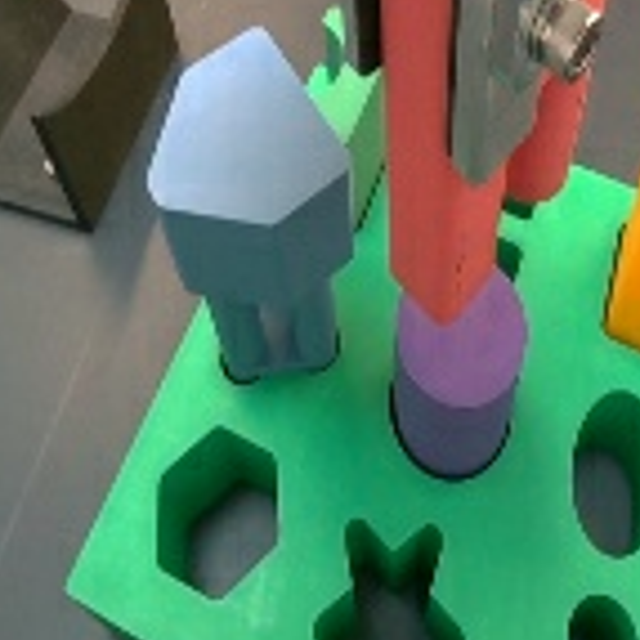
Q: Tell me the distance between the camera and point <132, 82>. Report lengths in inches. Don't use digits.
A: Seventeen inches.
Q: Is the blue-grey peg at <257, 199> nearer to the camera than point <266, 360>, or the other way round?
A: The blue-grey peg at <257, 199>.
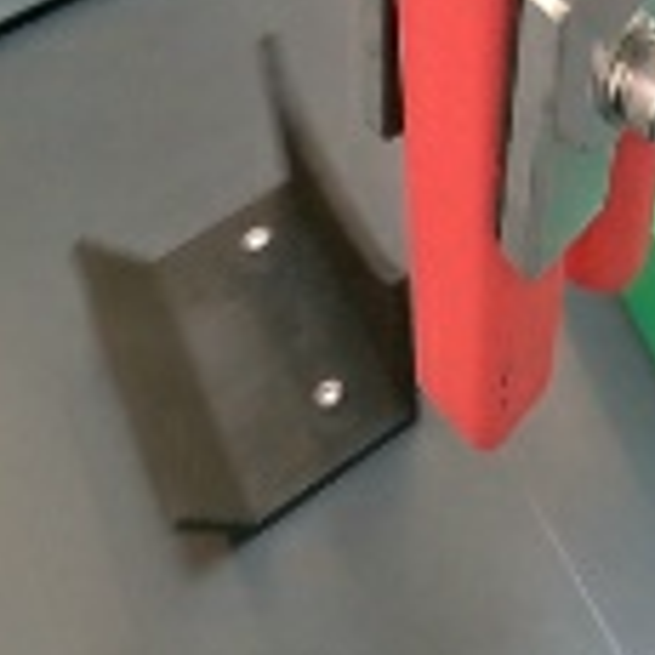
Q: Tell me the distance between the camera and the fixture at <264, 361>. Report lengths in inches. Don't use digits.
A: Sixteen inches.
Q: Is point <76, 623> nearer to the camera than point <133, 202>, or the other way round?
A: Point <76, 623>.
